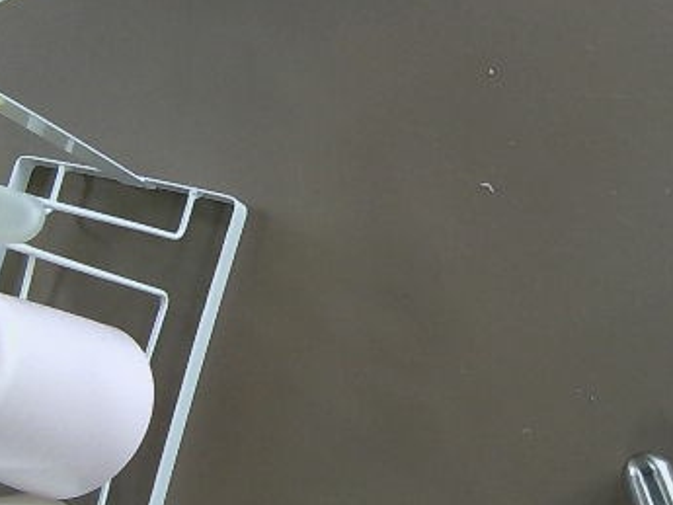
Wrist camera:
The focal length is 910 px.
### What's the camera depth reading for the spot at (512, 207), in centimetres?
About 45.3 centimeters

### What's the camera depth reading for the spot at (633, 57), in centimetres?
About 45.4 centimeters

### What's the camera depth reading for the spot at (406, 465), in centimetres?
About 43.9 centimeters

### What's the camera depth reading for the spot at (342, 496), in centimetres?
About 44.4 centimeters

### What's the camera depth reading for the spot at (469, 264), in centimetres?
About 45.3 centimeters

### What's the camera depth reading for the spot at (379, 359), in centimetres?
About 45.4 centimeters

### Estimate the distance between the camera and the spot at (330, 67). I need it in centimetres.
About 49.5 centimeters

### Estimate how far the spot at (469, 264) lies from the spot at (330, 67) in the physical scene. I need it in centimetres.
About 13.4 centimeters

